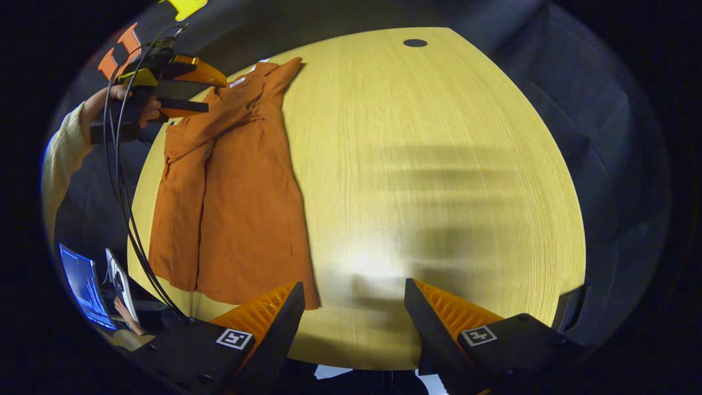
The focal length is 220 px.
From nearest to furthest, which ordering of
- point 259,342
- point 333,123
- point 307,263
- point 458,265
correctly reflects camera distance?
point 259,342 → point 458,265 → point 307,263 → point 333,123

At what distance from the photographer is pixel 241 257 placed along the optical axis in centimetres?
24.9

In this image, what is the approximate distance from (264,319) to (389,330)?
149 millimetres

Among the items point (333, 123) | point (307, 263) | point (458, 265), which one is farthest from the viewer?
point (333, 123)

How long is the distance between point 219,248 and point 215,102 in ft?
1.48

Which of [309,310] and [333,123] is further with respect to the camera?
[333,123]

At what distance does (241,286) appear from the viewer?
0.23 meters

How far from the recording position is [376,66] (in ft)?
1.07

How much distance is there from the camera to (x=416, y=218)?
21.2 centimetres

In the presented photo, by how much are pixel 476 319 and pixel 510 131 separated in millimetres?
266

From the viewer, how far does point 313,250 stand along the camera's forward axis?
23.3 cm

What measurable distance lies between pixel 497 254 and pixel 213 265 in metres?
0.38

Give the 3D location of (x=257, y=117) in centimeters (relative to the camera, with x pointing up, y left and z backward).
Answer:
(16.4, 17.0, -33.3)

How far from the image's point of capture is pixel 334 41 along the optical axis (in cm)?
42.5

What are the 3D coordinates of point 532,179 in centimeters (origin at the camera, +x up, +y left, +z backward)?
(2.6, -21.9, -18.3)

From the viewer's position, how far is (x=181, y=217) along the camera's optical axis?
1.029 ft

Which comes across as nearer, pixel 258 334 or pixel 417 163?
pixel 258 334

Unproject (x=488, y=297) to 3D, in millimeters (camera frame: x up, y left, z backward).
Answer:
(-115, -139, -159)

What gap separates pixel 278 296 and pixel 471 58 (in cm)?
53.4

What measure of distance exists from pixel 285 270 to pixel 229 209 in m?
0.14

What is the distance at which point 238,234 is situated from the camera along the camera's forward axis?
26.3cm

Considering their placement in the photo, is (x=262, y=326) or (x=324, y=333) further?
(x=324, y=333)

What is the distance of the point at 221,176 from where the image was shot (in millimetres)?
313
